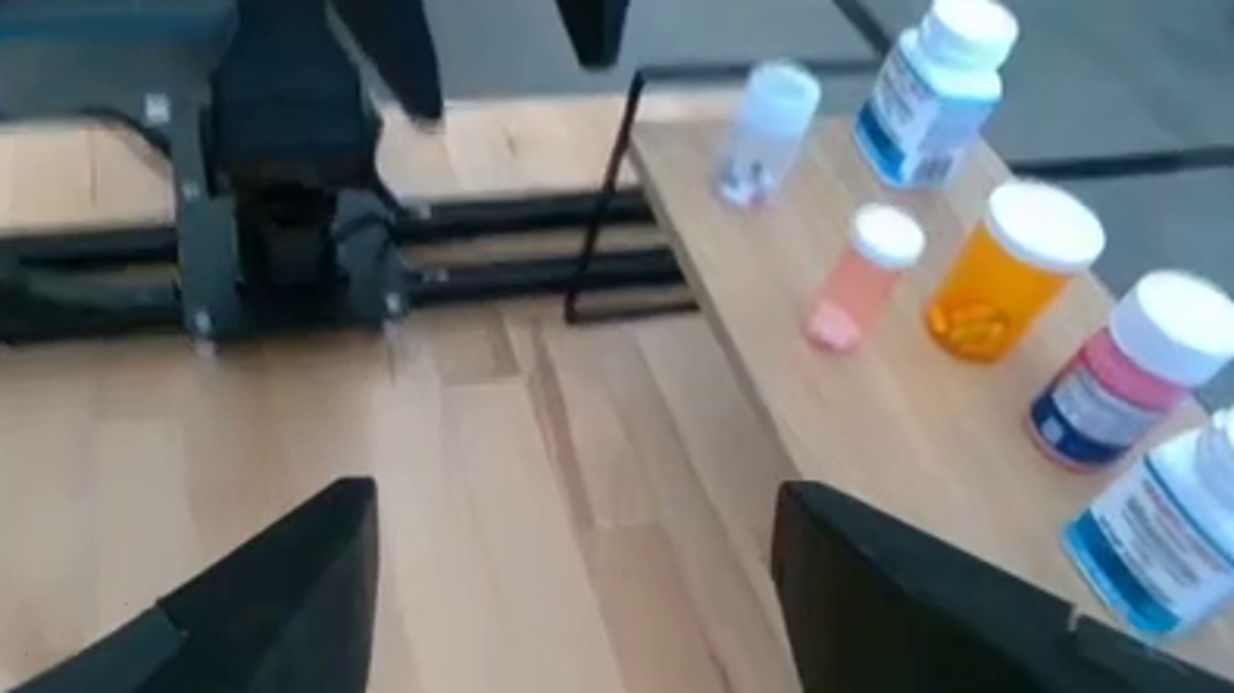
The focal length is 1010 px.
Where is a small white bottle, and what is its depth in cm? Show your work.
Position in the image: (779, 92)
Opposite edges: (743, 205), (793, 63)
Apparent span = √((793 − 743)² + (205 − 63)²) = 151 px
True span ≈ 6.7 cm
Distance = focal length × true span ÷ apparent span = 1010 × 6.7 ÷ 151 = 44.8 cm
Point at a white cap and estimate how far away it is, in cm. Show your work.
Position in the image: (1176, 319)
Opposite edges: (1136, 284), (1220, 368)
Apparent span = √((1220 − 1136)² + (368 − 284)²) = 119 px
True span ≈ 3.9 cm
Distance = focal length × true span ÷ apparent span = 1010 × 3.9 ÷ 119 = 33.1 cm
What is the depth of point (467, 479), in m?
0.538
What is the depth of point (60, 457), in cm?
52.0
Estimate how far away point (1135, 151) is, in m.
2.153
